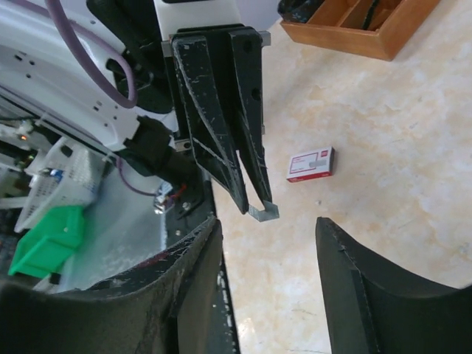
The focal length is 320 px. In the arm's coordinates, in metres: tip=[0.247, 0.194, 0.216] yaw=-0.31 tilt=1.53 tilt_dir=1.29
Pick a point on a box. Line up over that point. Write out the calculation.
Box: at (312, 162)
Where the gripper would land: (406, 317)
Gap right in the image ≈ -0.073 m
Gap up in the image ≈ 0.205 m
Image right, in the arm's axes = (cos(yaw), sin(yaw)) = (cos(-0.31), sin(-0.31)) = (0.952, -0.305)
Image up, in the arm's axes = (-sin(yaw), cos(yaw)) = (0.305, 0.952)
Move = gap right × image right + gap up × image up = -0.073 × (0.952, -0.305) + 0.205 × (0.305, 0.952) = (-0.007, 0.217) m
Goal = tip + move = (0.247, 0.194) + (-0.007, 0.217) = (0.240, 0.411) m
Distance to move = √((-0.007)² + 0.217²) = 0.217 m
Lined up already (within 0.02 m)? 0.217 ≥ 0.02, so no
